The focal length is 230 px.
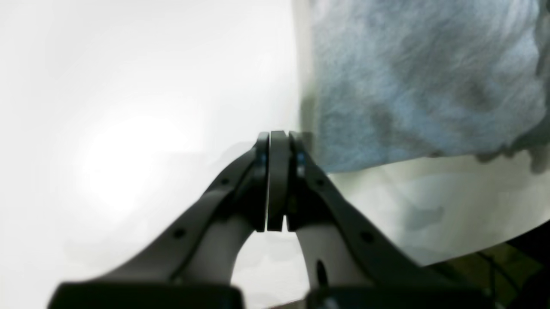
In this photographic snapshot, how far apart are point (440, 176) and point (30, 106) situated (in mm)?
342

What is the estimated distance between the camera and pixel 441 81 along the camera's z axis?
17.6cm

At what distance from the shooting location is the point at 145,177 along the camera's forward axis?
191mm

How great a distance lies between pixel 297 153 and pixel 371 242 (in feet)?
0.16

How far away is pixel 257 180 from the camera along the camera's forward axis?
9.4cm

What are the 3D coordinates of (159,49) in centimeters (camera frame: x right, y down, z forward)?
(-8.8, -7.9, 17.0)

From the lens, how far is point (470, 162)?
21.6 cm

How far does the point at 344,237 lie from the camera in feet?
0.20

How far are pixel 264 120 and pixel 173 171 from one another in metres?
0.09

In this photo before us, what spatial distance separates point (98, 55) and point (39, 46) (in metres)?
0.04

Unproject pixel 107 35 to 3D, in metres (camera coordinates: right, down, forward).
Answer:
(-0.122, -0.086, 0.163)

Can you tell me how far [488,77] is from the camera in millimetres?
176

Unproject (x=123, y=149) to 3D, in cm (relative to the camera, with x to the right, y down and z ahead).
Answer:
(-12.3, -0.6, 18.3)

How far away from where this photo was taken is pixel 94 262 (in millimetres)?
203

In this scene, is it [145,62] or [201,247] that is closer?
[201,247]

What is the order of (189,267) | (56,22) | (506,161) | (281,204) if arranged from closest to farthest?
(189,267), (281,204), (56,22), (506,161)

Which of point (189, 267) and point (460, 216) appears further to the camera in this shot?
point (460, 216)

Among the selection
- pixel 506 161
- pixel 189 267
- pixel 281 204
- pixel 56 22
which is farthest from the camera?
pixel 506 161

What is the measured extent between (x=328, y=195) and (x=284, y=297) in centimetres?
19.2

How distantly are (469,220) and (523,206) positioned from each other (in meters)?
0.05

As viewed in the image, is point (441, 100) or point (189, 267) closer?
point (189, 267)

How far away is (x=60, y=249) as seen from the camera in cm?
19.7

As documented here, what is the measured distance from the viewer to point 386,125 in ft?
0.58
